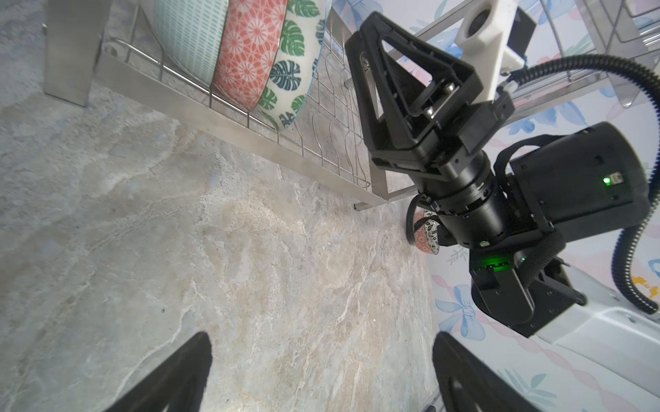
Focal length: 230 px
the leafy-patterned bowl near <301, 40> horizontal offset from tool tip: left by 16 millimeters
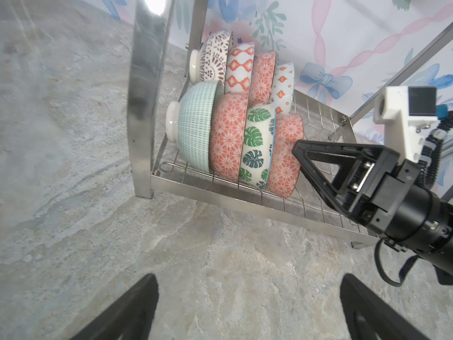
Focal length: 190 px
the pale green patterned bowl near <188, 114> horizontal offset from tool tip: left by 65 millimeters
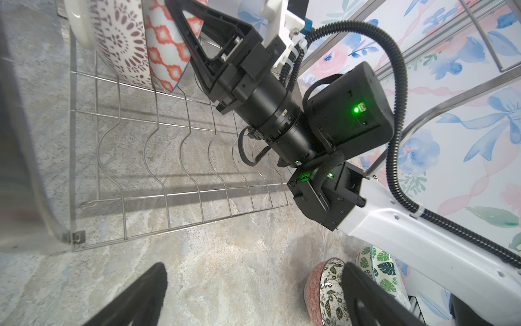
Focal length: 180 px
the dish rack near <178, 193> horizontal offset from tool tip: left by 104 millimeters
